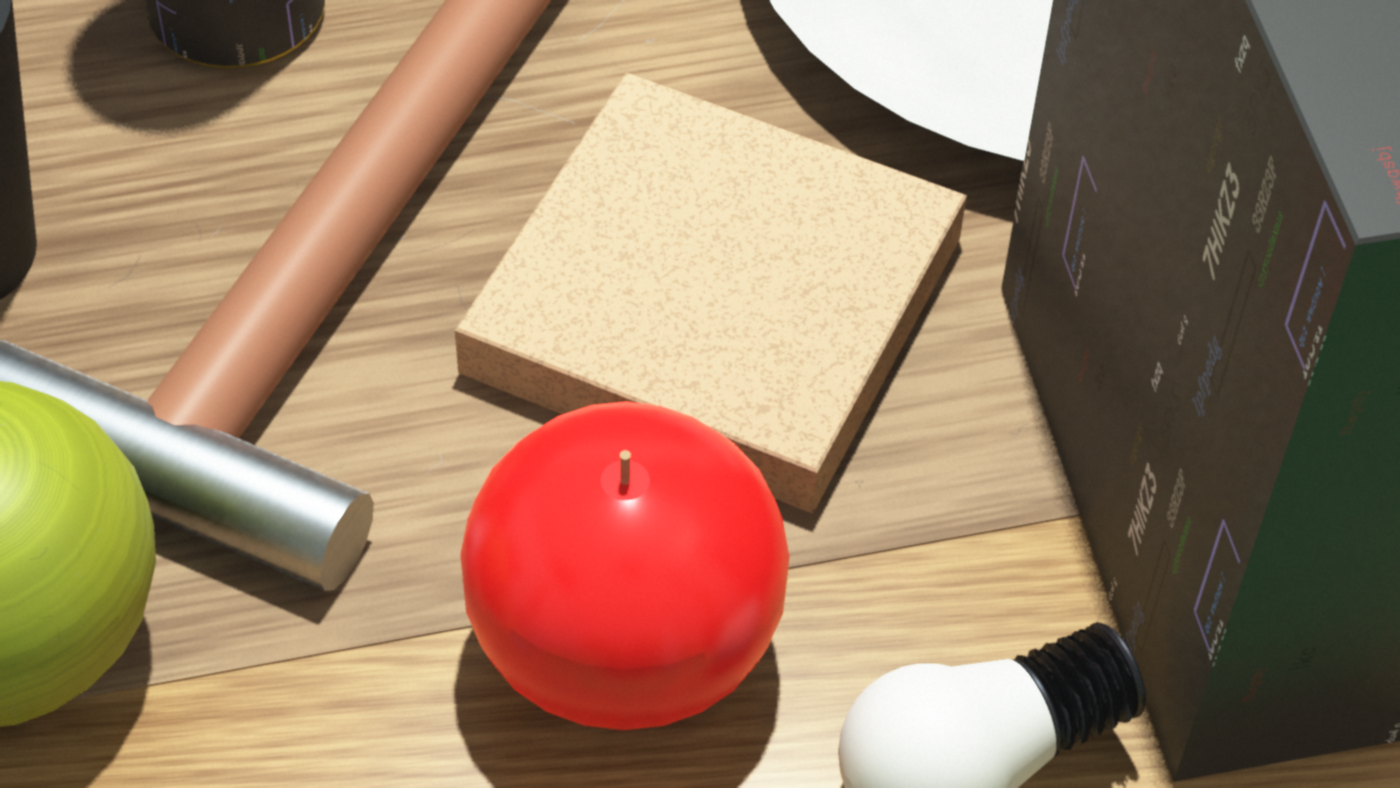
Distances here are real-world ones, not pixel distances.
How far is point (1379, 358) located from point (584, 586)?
0.189 metres

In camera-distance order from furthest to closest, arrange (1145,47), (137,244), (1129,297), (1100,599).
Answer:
(137,244) → (1100,599) → (1129,297) → (1145,47)

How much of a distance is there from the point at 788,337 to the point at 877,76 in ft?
0.327

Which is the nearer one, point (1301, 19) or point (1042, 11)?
point (1301, 19)

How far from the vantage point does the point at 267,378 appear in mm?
718

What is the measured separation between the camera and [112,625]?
2.107 feet

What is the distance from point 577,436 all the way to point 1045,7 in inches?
10.06

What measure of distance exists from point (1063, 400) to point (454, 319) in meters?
0.168

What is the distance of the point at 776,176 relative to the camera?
0.758 metres

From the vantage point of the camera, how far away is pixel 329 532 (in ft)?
2.230

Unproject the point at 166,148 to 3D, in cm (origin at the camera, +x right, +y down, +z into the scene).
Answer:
(-15.3, -7.1, 78.6)

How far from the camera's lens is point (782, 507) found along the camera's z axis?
28.24 inches

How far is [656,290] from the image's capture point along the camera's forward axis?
2.406ft

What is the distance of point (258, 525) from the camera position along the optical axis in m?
0.684

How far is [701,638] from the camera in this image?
63.0cm

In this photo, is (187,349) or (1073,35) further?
(187,349)

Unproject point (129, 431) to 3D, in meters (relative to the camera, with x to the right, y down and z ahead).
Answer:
(-0.145, 0.010, 0.695)

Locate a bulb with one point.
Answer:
[989, 715]
